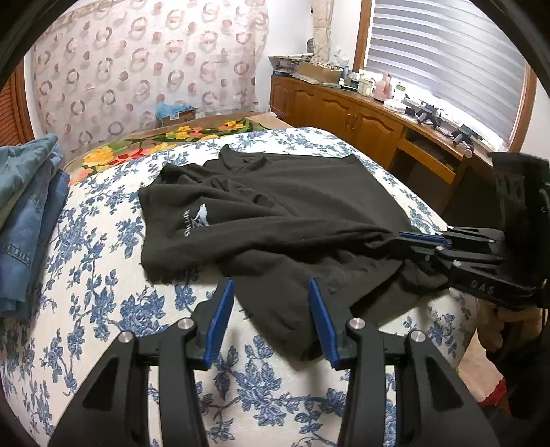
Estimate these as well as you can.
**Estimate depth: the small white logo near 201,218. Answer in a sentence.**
From the viewpoint of this photo, the small white logo near 201,218 is 185 millimetres away.

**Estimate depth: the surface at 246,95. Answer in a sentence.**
From the viewpoint of this photo, the surface at 246,95 is 1806 millimetres away.

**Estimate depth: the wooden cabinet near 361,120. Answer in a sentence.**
From the viewpoint of this photo, the wooden cabinet near 361,120 is 1189 millimetres away.

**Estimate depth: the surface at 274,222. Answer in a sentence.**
From the viewpoint of this photo, the surface at 274,222 is 178 millimetres away.

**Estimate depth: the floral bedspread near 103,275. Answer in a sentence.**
From the viewpoint of this photo, the floral bedspread near 103,275 is 154 millimetres away.

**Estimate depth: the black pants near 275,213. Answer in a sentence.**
From the viewpoint of this photo, the black pants near 275,213 is 195 millimetres away.

